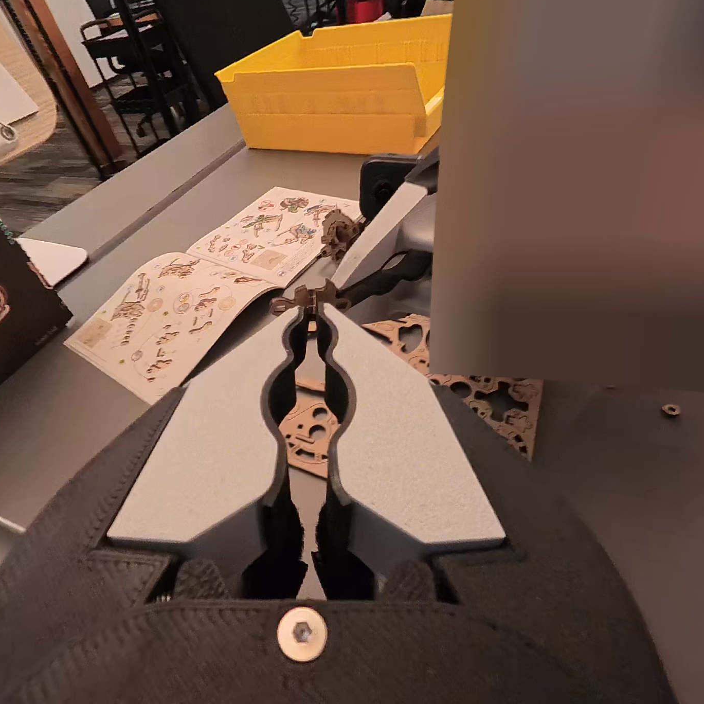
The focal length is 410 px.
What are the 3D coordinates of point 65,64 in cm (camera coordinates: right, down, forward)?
(-170.6, -170.7, 225.4)

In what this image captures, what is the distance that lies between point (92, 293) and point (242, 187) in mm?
230

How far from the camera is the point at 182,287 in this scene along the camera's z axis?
0.356m

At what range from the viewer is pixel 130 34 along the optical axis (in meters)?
1.596

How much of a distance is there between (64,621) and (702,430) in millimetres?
293

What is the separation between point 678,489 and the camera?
22.1 cm

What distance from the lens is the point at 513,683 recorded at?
49 mm

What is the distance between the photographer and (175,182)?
558mm

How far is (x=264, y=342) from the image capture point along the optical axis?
0.111 meters

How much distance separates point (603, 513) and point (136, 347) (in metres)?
0.331

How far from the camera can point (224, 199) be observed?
50.4 centimetres

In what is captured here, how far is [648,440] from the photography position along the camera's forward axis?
240 mm

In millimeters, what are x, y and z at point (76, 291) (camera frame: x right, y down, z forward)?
(-289, -65, 403)

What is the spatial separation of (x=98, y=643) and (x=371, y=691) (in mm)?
32

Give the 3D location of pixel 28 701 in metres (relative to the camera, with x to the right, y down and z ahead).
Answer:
(-0.035, 0.038, 0.042)

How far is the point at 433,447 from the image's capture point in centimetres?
8.2

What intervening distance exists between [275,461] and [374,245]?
115 mm

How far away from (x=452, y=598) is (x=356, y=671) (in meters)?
0.018
